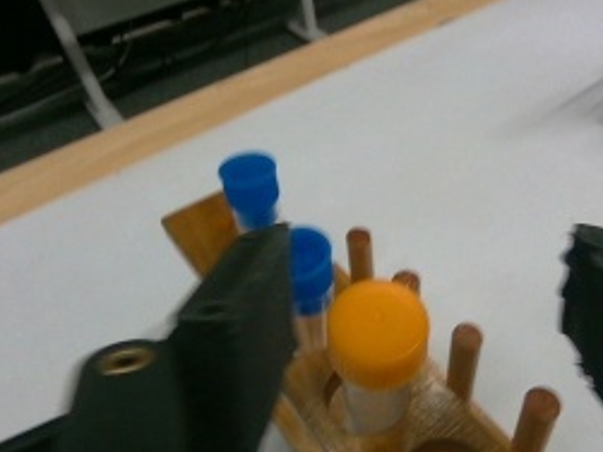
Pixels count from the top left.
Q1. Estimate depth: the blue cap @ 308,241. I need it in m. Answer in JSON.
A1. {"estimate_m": 0.117}

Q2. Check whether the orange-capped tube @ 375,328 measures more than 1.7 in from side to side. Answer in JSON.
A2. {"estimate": false}

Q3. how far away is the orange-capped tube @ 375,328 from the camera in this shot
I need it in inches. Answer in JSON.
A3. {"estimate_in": 4.1}

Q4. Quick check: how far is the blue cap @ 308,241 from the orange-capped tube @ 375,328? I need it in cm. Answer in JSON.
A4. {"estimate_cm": 2.7}

